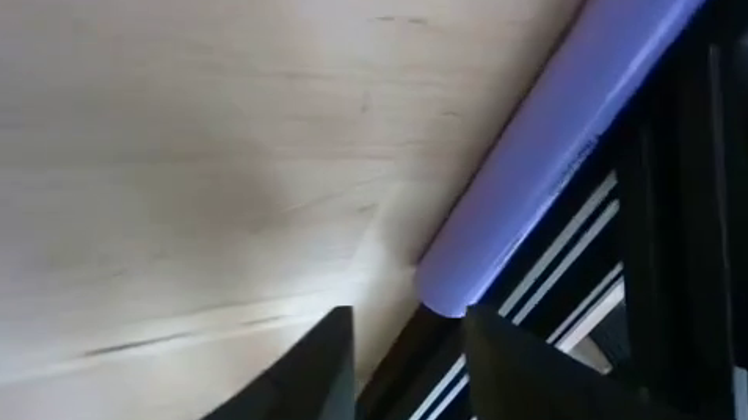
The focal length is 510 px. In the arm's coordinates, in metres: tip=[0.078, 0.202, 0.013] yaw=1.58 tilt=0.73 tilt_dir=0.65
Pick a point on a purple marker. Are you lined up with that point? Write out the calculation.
Purple marker: at (562, 141)
Going straight down, the gripper lands at: (360, 240)
Error right in the image ≈ 0.041 m
Error up in the image ≈ 0.026 m
Image right, in the arm's axes = (cos(yaw), sin(yaw)) = (cos(1.58), sin(1.58)) = (-0.009, 1.000)
Image up, in the arm's axes = (-sin(yaw), cos(yaw)) = (-1.000, -0.009)
Move = error right × image right + error up × image up = 0.041 × (-0.009, 1.000) + 0.026 × (-1.000, -0.009) = (-0.026, 0.041) m
Target = tip + move = (0.078, 0.202) + (-0.026, 0.041) = (0.052, 0.243) m
Distance to move = √((-0.026)² + 0.041²) = 0.049 m
Lined up (within 0.02 m)? 0.049 ≥ 0.02, so no
